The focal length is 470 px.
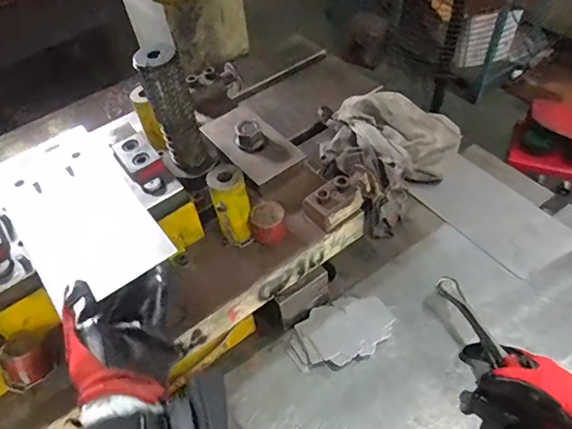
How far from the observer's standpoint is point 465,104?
104.55 inches

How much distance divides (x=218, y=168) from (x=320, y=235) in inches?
5.92

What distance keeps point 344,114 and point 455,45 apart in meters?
1.816

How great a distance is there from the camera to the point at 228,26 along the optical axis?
1.009m

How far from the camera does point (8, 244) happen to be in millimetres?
488

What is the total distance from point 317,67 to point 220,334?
0.678m

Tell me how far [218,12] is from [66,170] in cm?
56.8

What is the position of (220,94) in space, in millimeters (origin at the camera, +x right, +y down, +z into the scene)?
(-105, -190, 749)

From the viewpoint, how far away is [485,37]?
7.789 ft

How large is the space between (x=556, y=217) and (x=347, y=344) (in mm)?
382

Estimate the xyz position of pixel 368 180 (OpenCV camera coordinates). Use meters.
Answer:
(0.102, -0.042, 0.582)

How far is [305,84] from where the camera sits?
38.40 inches

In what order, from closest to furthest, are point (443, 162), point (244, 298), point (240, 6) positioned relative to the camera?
point (244, 298) → point (443, 162) → point (240, 6)

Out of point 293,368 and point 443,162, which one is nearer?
point 293,368

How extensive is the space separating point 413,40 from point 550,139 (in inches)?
62.89

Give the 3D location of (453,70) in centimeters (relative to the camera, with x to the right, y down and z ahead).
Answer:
(88.8, -75.9, 248.9)

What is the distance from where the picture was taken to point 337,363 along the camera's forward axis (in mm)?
582

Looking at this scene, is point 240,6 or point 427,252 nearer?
point 427,252

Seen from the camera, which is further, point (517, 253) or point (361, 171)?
point (517, 253)

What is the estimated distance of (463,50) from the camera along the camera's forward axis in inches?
92.77

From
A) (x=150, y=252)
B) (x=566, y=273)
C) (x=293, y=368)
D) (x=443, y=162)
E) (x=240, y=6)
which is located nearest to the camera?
(x=150, y=252)

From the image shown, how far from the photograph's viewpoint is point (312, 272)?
0.590 m

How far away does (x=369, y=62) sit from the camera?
2.790 metres
